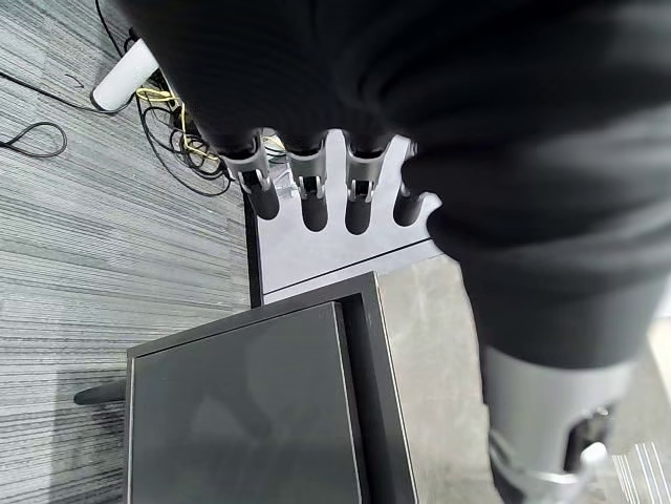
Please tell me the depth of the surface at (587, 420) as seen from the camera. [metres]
roughly 0.074 m
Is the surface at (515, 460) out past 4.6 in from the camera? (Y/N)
N
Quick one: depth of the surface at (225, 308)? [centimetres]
roughly 89.8 cm
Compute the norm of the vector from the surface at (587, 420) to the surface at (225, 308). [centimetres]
roughly 90.7 cm
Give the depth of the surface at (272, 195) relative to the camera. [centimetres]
roughly 16.0 cm
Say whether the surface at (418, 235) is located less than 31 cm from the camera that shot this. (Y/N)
N
